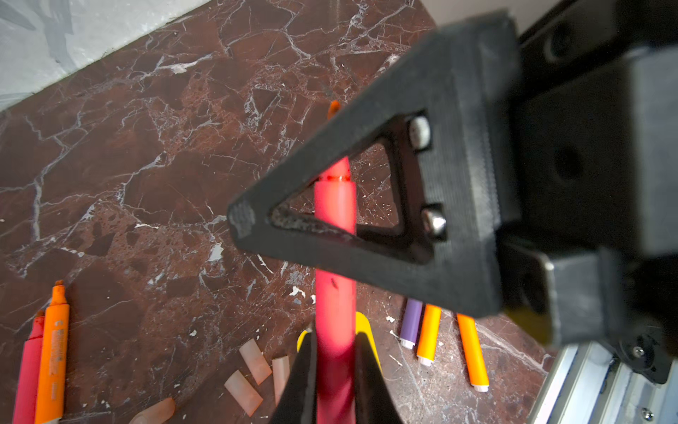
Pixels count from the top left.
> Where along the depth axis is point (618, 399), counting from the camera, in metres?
0.23
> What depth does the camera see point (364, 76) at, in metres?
0.38
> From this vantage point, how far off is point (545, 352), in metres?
0.25
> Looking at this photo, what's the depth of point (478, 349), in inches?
9
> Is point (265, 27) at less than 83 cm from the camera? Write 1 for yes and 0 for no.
1
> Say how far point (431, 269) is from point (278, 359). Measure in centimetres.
22
